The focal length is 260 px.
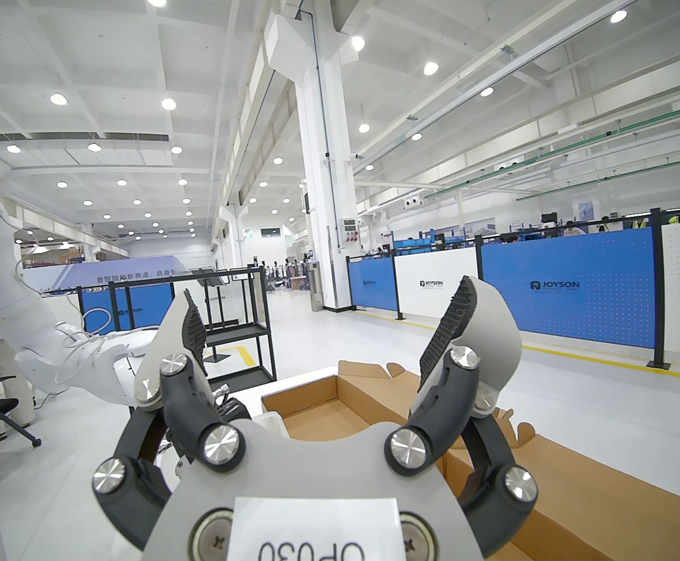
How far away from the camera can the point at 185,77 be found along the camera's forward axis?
327.1 cm

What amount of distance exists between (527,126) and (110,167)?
23.721ft

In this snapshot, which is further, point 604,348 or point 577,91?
point 577,91

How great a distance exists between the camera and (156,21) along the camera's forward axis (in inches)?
98.66

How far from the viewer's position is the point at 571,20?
255.0cm

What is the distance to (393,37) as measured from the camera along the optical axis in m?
3.047

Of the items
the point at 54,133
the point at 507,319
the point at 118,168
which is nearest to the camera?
the point at 507,319

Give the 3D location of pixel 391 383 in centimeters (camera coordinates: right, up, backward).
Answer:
(17.0, -31.9, -71.1)

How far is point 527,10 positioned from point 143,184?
6790 mm

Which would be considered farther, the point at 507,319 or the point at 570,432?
the point at 570,432

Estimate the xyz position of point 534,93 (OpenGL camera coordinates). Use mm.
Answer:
(3275, 2806, -3822)

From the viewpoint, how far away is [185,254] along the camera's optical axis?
534.2 centimetres

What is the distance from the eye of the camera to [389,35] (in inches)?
118.46

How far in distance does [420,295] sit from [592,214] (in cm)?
298.8

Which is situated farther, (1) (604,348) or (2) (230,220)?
(2) (230,220)

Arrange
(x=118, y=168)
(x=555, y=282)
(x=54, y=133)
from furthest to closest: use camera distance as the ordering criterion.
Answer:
1. (x=118, y=168)
2. (x=54, y=133)
3. (x=555, y=282)

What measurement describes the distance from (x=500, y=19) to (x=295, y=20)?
2550mm

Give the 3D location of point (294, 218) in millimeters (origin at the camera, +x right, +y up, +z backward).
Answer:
(-740, 1018, -5202)

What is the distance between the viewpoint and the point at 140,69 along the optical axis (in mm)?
2971

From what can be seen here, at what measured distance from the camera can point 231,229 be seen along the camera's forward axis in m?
5.032

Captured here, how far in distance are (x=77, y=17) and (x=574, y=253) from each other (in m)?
5.085

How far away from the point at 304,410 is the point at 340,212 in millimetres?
2771

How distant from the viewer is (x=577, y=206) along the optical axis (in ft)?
12.022
